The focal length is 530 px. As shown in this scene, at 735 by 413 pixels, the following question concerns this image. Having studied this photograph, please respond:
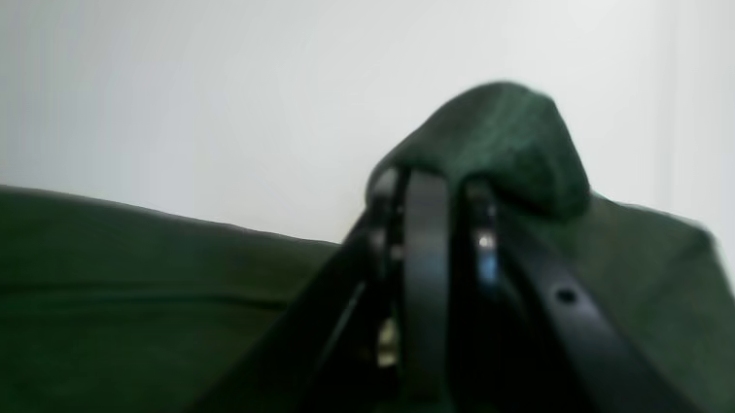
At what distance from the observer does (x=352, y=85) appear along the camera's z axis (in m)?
0.340

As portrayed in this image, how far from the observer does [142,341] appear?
0.277 meters

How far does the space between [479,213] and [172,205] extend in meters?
0.251

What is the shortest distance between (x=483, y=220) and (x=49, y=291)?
0.274m

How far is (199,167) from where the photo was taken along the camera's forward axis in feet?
1.064

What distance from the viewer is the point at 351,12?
0.368m

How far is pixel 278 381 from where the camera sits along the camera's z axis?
0.221 ft

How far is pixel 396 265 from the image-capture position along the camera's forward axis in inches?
3.77

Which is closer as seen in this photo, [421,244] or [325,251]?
[421,244]

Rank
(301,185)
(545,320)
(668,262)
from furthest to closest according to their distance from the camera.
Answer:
(301,185) → (668,262) → (545,320)

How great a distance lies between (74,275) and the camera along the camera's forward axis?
0.299 meters

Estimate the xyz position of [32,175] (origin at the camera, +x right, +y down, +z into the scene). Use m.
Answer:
(-0.187, -0.016, 0.335)

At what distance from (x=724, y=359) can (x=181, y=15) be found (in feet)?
1.252

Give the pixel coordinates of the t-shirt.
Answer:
[501,143]

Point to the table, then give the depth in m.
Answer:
(258,51), 0.362 m

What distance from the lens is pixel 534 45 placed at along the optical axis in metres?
0.337

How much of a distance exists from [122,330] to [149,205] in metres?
0.072

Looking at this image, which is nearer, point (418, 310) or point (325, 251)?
point (418, 310)

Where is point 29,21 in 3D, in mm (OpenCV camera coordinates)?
(-217, -119, 395)
